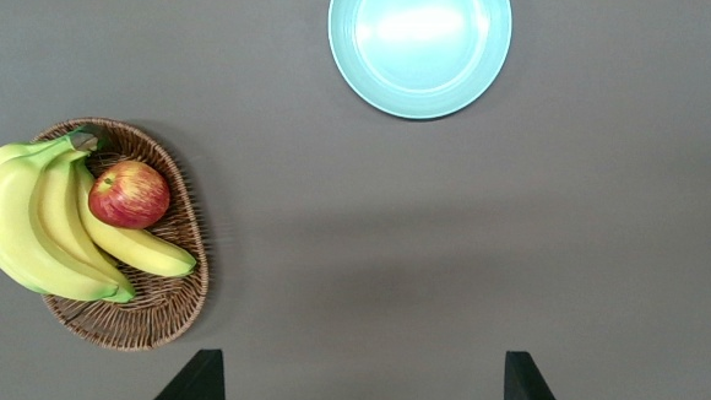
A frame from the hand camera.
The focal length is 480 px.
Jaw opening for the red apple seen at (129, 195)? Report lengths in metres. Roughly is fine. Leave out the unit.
0.07
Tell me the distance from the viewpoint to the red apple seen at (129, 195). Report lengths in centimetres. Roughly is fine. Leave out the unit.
49
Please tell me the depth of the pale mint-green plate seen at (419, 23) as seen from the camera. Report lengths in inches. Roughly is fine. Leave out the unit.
21
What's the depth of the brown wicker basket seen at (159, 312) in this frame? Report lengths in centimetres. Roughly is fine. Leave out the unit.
58
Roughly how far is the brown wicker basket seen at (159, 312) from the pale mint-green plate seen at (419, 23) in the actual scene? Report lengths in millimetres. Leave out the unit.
463
